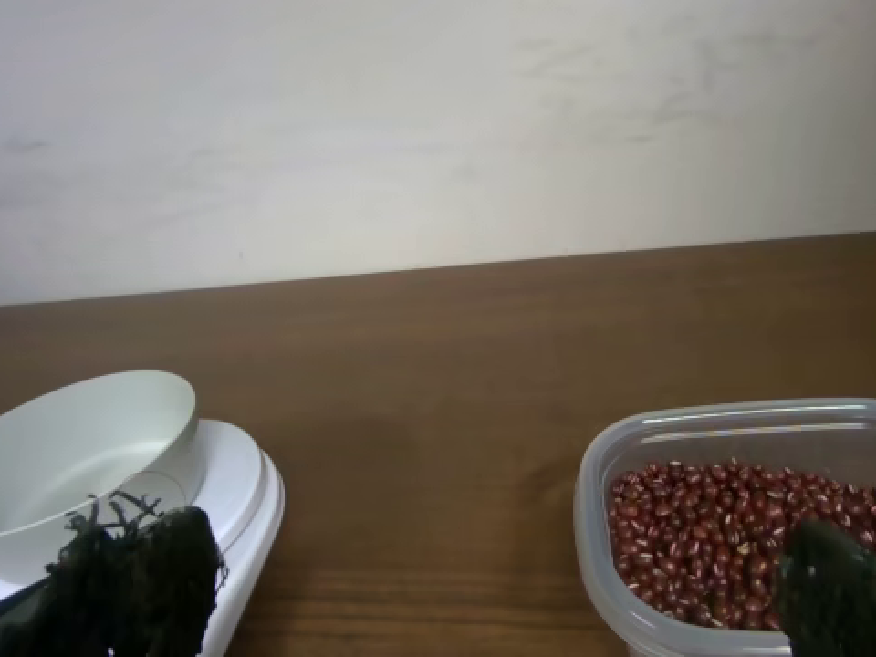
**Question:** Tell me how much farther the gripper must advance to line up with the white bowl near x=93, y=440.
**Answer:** 20.3 cm

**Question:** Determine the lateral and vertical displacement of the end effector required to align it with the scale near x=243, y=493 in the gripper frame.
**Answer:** Left by 13.8 cm, down by 13.7 cm

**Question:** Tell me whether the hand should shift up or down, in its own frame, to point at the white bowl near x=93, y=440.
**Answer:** Down

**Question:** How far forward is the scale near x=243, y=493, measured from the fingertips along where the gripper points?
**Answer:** 17.4 cm

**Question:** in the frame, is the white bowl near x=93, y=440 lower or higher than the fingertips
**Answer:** Higher

